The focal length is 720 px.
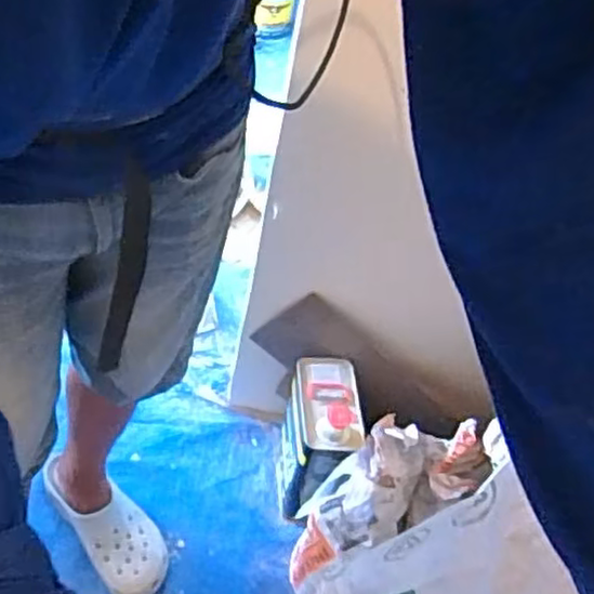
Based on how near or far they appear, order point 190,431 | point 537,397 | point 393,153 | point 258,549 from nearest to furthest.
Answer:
point 537,397, point 393,153, point 258,549, point 190,431

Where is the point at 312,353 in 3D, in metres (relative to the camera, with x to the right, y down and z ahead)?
(0.016, 0.090, 1.157)

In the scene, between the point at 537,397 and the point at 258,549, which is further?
the point at 258,549

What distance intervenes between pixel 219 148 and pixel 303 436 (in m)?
0.596

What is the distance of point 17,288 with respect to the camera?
0.627 metres

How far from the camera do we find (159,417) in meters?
1.311

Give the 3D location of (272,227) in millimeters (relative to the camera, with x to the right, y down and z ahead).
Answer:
(-41, -96, 1015)

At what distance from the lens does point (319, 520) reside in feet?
3.541

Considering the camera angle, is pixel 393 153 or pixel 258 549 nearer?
pixel 393 153

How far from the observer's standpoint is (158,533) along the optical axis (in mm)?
1149

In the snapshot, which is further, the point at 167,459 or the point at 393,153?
the point at 167,459

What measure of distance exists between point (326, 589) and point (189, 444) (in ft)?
1.627

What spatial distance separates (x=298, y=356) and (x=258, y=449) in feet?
0.807

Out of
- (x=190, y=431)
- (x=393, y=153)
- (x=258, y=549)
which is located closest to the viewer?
(x=393, y=153)

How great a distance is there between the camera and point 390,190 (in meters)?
0.933

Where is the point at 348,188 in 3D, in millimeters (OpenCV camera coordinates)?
(59, -137, 949)

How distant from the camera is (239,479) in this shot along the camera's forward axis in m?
1.263

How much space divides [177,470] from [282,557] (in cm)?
23.1

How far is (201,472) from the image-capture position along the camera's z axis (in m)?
1.258

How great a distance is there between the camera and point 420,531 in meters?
0.789

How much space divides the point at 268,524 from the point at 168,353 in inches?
20.11

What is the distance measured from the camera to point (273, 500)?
49.28 inches

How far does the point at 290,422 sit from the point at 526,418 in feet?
3.189
